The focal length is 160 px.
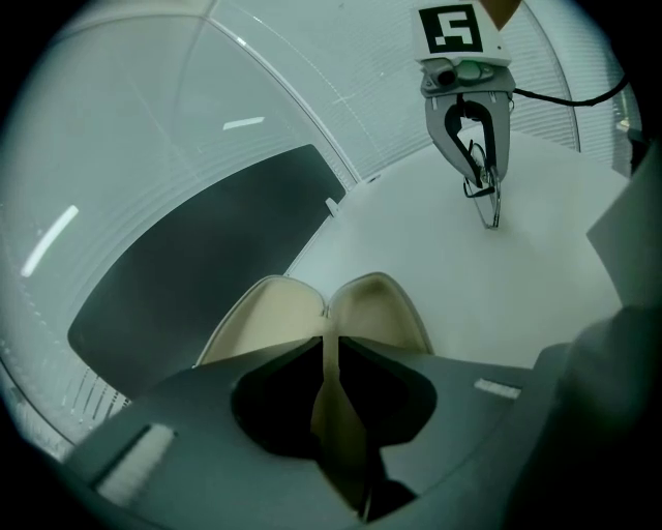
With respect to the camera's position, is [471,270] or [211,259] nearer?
[471,270]

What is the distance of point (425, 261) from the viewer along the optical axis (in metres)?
0.144

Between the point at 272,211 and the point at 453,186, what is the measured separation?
0.365 metres

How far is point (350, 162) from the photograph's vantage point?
715 millimetres

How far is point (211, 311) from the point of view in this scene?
0.216m

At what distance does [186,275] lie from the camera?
7.72 inches

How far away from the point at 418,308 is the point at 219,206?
34.9 cm

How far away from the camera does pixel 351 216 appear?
0.391 metres

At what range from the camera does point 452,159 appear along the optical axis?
0.127 meters

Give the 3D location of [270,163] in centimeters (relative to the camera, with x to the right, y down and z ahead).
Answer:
(-16.1, -26.3, 35.8)

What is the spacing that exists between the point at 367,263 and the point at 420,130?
70.8 cm

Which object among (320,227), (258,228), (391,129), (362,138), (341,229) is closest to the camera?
(258,228)

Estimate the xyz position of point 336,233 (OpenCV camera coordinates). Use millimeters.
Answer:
(12, -67, 360)

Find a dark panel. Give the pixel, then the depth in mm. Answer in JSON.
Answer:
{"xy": [186, 259], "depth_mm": 200}

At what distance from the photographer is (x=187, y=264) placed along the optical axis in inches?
7.87

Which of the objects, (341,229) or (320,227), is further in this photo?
(320,227)

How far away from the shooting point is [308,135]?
1.865 ft

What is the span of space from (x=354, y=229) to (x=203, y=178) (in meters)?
0.358
